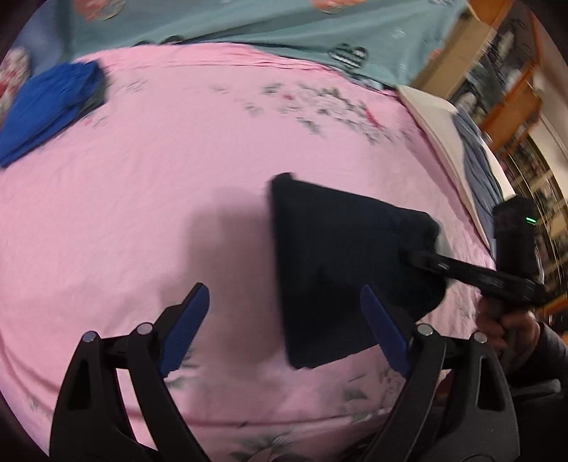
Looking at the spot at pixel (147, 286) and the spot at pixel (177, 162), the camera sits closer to the spot at pixel (147, 286).
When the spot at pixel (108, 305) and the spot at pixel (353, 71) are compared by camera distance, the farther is the spot at pixel (353, 71).
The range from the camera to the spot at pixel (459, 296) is 30 centimetres.
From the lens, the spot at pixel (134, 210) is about 20 centimetres away.
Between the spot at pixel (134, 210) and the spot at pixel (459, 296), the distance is 52 centimetres.
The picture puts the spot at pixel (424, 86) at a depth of 71 centimetres.
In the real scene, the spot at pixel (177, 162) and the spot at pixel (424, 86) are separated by 109 centimetres, point to point.
